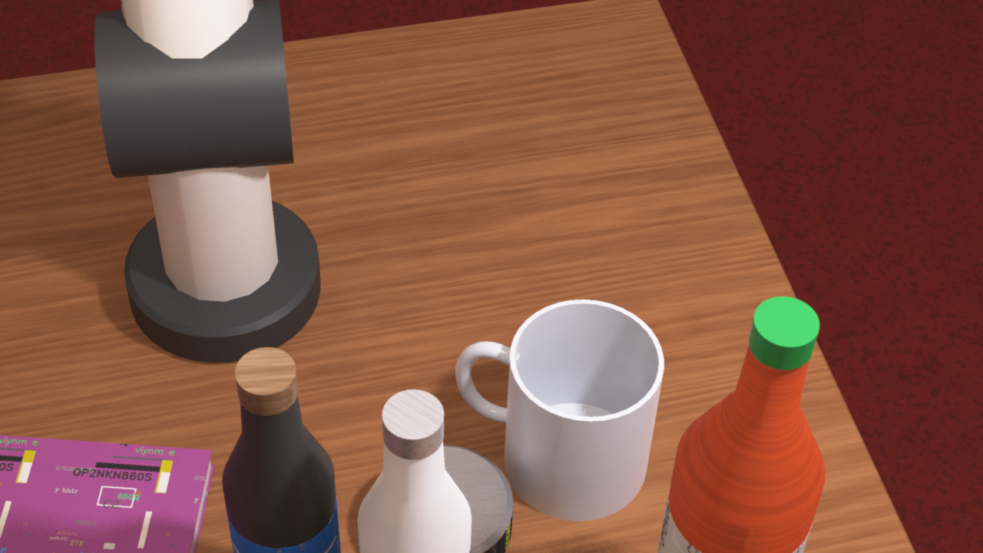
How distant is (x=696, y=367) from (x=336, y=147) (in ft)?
1.069

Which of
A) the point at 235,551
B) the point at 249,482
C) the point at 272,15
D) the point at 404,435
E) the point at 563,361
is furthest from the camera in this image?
the point at 563,361

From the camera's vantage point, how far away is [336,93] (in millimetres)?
1297

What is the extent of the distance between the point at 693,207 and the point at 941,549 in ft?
2.529

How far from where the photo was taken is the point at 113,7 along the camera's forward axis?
93.62 inches

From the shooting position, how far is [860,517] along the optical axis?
3.461ft

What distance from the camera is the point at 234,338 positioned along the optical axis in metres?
1.100

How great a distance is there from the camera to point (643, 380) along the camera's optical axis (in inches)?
41.07

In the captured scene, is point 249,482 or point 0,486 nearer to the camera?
point 249,482

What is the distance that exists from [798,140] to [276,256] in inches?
49.32

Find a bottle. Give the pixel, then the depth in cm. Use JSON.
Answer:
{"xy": [277, 466], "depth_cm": 86.0}

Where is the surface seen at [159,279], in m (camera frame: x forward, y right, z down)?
(1.122, -0.222, 0.002)

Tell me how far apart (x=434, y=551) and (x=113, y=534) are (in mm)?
250

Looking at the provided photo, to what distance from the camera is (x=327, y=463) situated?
894mm

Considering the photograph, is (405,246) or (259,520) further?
(405,246)

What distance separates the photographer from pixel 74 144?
125.3cm

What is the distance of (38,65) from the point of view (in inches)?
90.31

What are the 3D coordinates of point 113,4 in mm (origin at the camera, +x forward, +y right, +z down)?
(2382, -538, -387)
